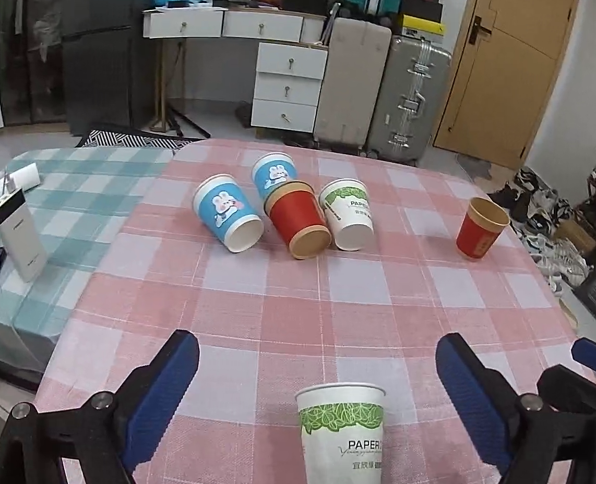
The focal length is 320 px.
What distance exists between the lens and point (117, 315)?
0.31 metres

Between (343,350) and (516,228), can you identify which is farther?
(516,228)

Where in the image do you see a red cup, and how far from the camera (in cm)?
(480, 228), 42.4 cm

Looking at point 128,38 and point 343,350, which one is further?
point 128,38

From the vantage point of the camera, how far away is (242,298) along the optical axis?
0.36m

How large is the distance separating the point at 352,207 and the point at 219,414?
30.2 centimetres

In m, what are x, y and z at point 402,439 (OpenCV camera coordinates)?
(0.094, 0.185, 0.246)

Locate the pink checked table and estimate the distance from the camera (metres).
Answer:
(377, 293), 0.388 metres

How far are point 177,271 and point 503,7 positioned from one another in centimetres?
260.6

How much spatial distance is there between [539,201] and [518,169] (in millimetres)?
703

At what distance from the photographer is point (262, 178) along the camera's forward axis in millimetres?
471

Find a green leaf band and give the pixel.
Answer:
(342, 416)

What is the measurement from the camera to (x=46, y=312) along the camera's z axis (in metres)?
0.38

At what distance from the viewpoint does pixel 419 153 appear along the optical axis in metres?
1.74

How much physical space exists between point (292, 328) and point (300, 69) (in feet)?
4.98

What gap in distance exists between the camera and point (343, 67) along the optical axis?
4.833ft

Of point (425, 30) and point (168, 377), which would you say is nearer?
point (168, 377)

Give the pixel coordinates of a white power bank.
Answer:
(19,236)

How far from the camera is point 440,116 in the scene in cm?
208.4

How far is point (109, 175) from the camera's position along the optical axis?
67.8 cm

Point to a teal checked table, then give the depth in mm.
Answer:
(63,209), 561 mm

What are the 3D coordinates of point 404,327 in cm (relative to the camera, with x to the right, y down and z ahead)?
(12.3, 10.0, 35.1)
